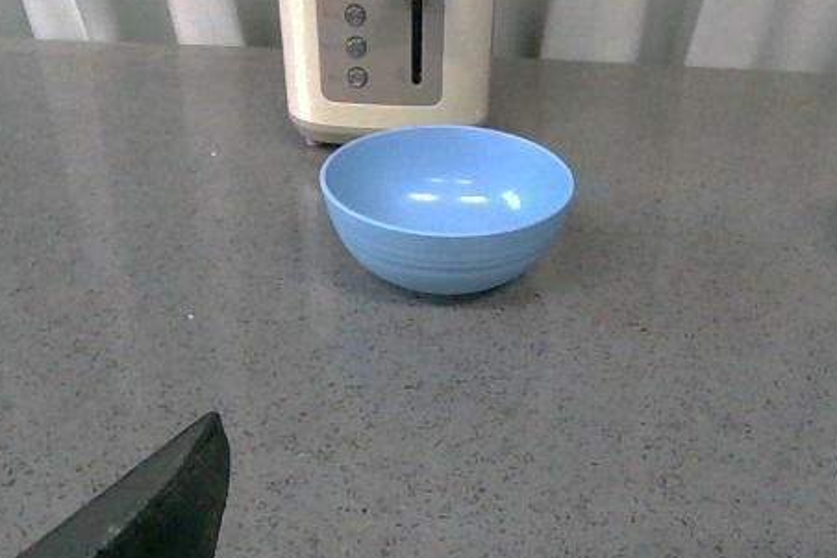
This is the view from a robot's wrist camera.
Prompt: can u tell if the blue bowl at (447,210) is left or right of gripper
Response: Left.

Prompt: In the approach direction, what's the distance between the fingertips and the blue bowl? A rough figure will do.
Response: 33 centimeters.

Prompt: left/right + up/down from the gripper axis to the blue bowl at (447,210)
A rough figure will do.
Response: 2 centimeters to the left and 12 centimeters down.

